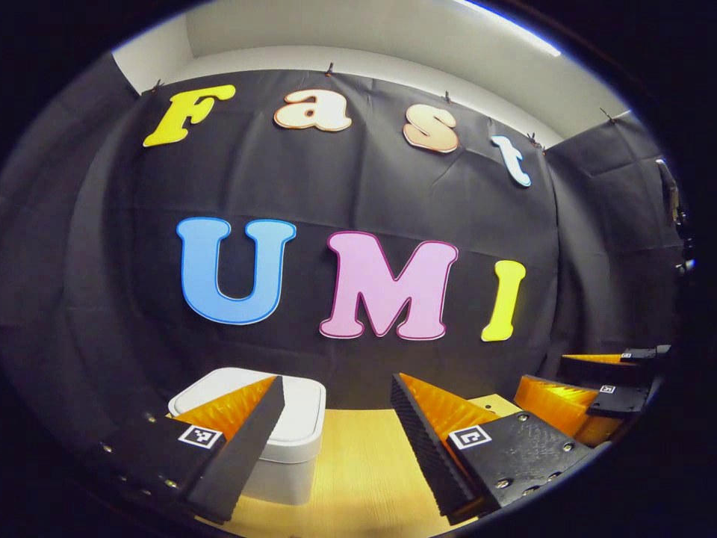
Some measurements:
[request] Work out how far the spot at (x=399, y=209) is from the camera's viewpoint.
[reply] About 629 millimeters
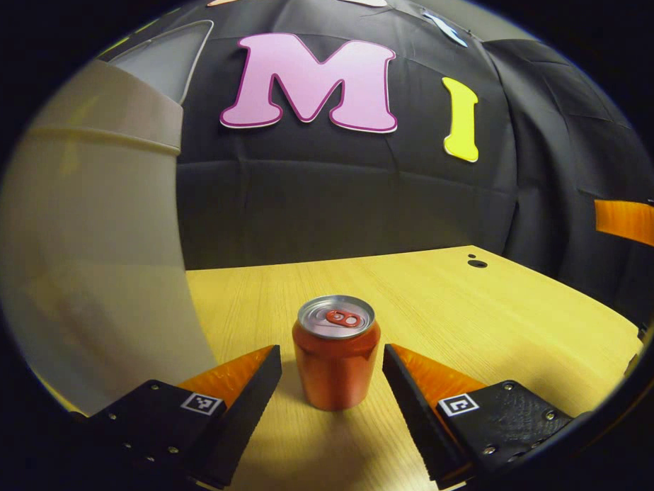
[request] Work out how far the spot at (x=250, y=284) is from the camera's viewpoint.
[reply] About 418 millimeters
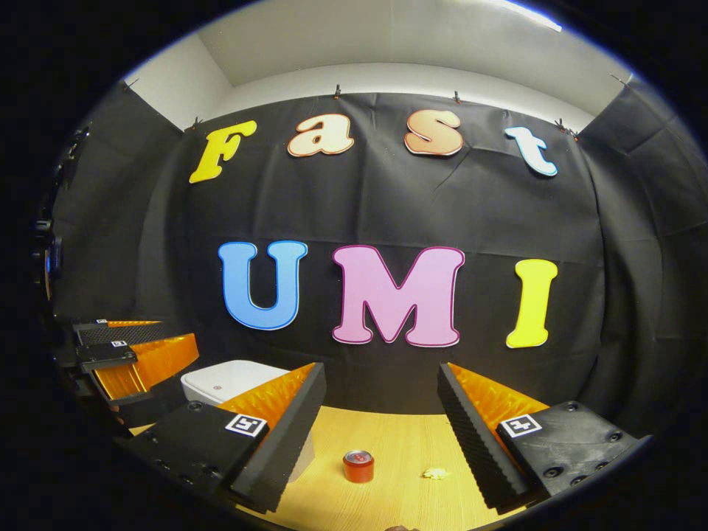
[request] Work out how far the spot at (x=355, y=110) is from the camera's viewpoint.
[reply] About 810 millimeters
